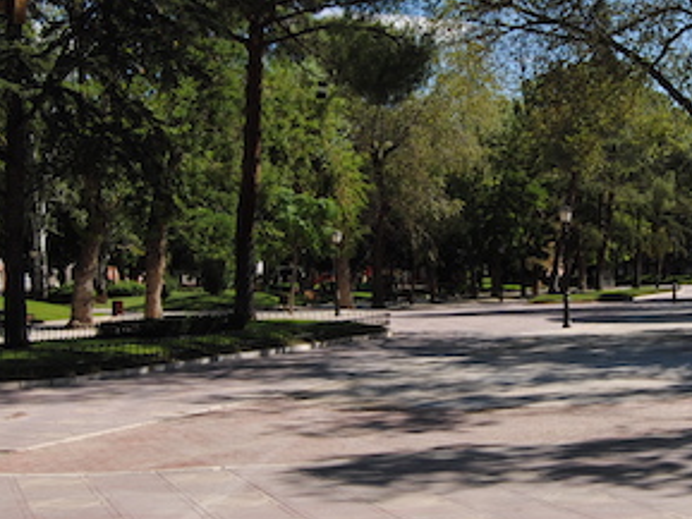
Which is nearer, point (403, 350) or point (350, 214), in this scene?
point (403, 350)

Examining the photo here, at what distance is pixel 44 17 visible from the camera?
89.9ft

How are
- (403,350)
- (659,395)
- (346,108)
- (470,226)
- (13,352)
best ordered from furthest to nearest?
(470,226) > (346,108) > (403,350) > (13,352) > (659,395)

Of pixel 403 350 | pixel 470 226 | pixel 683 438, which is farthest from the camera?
pixel 470 226

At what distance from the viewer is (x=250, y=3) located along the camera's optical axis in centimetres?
2535

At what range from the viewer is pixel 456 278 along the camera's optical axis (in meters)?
70.6

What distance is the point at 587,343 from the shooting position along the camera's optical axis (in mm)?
26120

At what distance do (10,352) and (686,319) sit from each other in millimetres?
22572

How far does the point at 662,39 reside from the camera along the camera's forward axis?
26.9m

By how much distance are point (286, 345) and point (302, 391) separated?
7.95 m

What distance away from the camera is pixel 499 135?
56704mm

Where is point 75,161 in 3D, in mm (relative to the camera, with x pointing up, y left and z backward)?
(1930, 5220, -22926)

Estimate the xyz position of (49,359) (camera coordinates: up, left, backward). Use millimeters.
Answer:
(-1659, 4875, -19701)

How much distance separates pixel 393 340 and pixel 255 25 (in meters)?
8.50

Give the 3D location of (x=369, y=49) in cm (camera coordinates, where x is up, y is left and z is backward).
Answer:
(503, -58, -2701)

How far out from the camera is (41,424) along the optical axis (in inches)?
564

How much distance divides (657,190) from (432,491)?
54.0m

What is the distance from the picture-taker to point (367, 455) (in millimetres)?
11241

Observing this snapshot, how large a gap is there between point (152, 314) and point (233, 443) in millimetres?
26425

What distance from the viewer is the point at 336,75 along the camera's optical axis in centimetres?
2805

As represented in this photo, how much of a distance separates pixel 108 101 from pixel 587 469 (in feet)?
55.4

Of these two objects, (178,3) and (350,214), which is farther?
(350,214)

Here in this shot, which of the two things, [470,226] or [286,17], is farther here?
[470,226]
